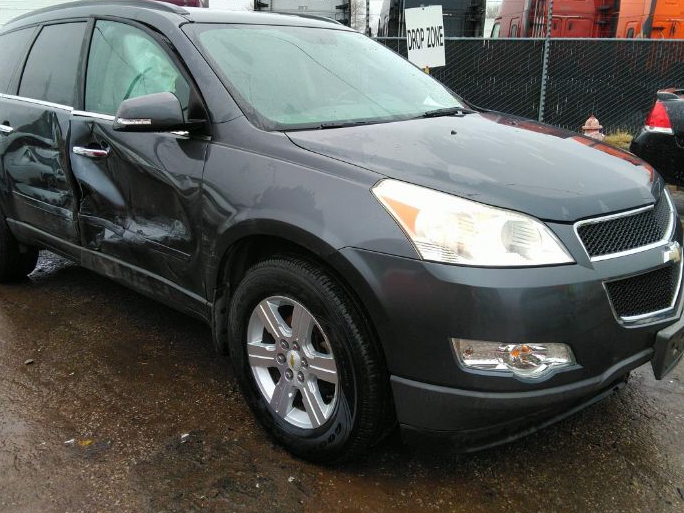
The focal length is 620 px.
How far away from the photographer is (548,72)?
34.8ft

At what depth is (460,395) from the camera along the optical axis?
1.97 metres

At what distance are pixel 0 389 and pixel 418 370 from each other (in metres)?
2.09

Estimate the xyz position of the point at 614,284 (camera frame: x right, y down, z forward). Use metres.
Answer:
(0.89, 0.09, 2.04)

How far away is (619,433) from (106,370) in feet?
7.80

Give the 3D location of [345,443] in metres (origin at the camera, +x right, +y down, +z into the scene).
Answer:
(0.01, 0.66, 2.21)

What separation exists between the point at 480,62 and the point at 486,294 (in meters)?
9.47

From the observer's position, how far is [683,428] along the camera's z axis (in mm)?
2629

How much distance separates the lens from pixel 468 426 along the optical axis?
2013 mm

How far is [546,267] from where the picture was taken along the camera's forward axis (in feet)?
6.39

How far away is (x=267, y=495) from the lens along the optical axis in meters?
2.23

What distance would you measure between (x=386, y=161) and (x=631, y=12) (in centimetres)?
1291

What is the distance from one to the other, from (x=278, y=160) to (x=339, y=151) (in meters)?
0.23

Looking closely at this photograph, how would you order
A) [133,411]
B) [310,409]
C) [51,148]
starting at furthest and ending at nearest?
[51,148] > [133,411] > [310,409]

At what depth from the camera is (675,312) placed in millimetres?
2286

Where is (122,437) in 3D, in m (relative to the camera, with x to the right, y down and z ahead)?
(-0.90, 0.74, 2.56)

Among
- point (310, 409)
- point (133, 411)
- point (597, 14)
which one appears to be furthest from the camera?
point (597, 14)

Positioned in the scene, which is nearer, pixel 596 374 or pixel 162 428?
pixel 596 374

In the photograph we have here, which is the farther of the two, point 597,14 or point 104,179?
point 597,14

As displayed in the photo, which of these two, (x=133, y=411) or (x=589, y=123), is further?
(x=589, y=123)

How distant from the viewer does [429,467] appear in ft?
7.85

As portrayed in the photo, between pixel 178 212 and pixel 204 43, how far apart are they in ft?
2.52

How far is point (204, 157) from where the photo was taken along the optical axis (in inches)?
99.7
